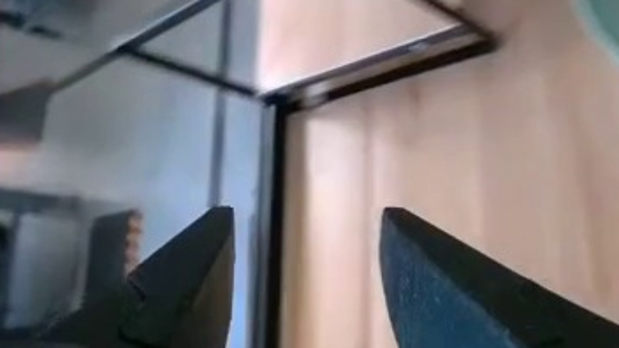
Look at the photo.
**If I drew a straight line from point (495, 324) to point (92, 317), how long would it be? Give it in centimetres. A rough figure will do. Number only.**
5

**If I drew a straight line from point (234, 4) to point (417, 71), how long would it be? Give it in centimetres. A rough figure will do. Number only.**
197

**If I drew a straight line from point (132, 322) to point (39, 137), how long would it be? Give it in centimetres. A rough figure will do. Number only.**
415

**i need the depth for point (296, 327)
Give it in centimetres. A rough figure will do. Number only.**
48

